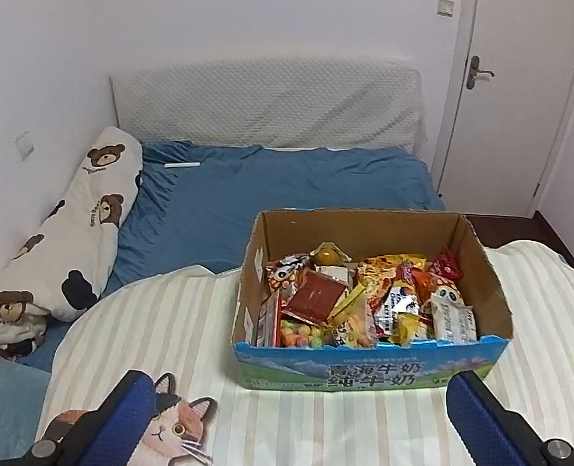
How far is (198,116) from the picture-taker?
1.629m

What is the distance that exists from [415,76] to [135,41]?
134.6 cm

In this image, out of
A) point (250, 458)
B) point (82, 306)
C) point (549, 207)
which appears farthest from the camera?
point (549, 207)

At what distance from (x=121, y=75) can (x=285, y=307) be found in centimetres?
157.0

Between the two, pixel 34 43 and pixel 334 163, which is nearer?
pixel 34 43

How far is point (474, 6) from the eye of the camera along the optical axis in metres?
1.322

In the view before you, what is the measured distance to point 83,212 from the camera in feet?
3.825

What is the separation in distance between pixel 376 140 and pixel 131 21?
1.342 metres

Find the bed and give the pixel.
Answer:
(272, 194)

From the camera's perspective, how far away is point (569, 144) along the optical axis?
5.469ft

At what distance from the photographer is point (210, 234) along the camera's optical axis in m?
1.229

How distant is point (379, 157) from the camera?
166.5 centimetres

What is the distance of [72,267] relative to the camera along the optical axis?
960mm

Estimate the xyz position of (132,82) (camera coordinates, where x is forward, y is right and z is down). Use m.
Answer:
(1.526, -0.751, -0.750)

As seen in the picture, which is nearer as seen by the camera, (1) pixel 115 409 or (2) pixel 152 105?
(1) pixel 115 409

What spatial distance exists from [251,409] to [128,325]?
0.813 ft

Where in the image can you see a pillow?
[75, 234]

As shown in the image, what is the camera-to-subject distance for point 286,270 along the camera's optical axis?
0.562 meters

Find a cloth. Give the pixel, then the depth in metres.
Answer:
[192,338], 0.497 metres

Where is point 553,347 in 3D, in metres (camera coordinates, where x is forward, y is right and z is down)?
(0.427, 0.420, 0.170)
